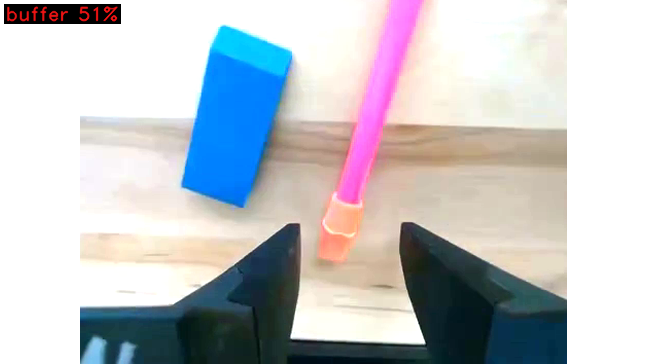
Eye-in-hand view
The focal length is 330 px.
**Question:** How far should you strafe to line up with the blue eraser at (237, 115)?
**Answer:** Estimate: 0.035 meters left.

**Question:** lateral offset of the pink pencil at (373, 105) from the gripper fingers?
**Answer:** From here, 0.003 meters right.

